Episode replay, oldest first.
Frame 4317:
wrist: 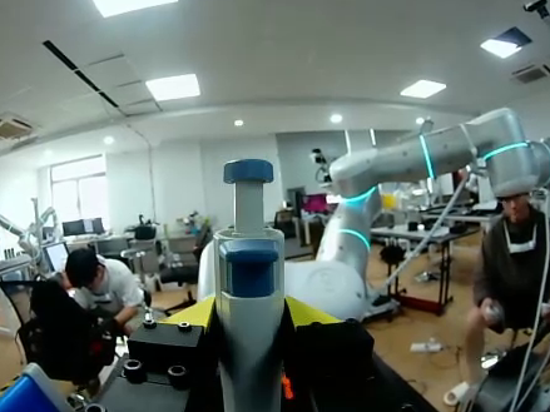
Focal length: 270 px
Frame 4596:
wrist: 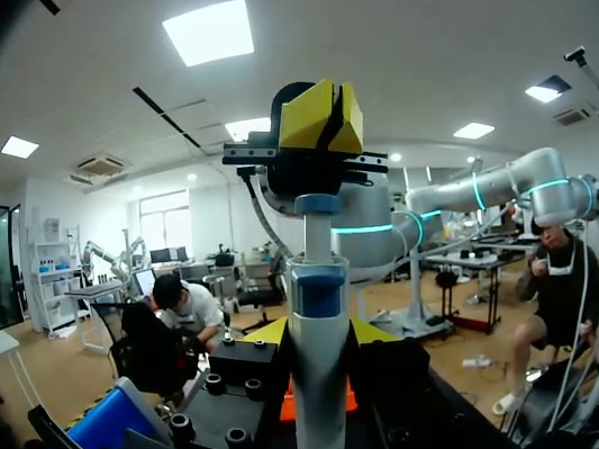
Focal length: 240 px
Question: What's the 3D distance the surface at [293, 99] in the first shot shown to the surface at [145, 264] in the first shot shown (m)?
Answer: It's about 3.26 m.

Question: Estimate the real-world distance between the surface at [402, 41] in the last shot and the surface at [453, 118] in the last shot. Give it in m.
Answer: Estimated: 2.02 m.

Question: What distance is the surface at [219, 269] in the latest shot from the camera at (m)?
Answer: Its depth is about 2.98 m.

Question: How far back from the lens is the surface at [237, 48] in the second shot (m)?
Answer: 1.41 m from the camera.

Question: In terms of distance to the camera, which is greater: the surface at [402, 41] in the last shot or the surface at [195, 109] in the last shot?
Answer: The surface at [195, 109] in the last shot is further away.

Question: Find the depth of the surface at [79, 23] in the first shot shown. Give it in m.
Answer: Somewhere near 1.21 m.

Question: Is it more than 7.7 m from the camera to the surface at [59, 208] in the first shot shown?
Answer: no

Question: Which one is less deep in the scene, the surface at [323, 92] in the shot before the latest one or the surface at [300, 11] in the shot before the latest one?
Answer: The surface at [300, 11] in the shot before the latest one.

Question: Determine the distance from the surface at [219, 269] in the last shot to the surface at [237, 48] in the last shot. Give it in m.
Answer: They're about 2.54 m apart.

